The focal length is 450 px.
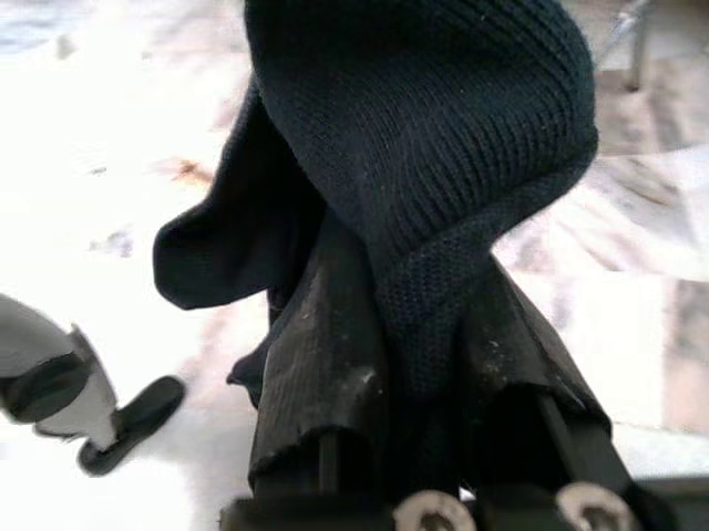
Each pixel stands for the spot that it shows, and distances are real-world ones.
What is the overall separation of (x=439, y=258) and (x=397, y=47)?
0.098 ft

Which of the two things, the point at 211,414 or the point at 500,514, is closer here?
the point at 500,514

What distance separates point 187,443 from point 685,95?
1.304 meters

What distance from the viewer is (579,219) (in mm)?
913

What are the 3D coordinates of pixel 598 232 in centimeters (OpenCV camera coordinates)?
(48.5, -5.4, 89.9)

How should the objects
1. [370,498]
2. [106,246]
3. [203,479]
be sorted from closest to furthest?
[370,498] < [203,479] < [106,246]

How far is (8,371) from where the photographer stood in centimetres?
37.3

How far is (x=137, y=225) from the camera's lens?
0.912 m

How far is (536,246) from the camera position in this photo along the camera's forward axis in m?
0.886

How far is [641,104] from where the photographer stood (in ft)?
3.458

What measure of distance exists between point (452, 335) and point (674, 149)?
1188 mm

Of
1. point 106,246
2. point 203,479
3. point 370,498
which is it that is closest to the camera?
point 370,498

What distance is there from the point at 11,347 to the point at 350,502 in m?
0.424

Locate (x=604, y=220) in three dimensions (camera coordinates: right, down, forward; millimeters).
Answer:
(504, -80, 912)

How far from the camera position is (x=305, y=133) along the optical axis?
72 millimetres

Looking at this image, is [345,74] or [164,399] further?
[164,399]

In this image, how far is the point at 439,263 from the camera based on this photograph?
0.057 metres

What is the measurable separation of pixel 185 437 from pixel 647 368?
2.595 feet

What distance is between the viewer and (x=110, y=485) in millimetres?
683

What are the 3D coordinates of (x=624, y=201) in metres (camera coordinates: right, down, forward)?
(0.557, -0.121, 0.932)

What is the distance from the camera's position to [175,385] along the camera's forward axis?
0.736 metres

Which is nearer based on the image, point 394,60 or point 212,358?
point 394,60

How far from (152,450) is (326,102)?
78.6cm
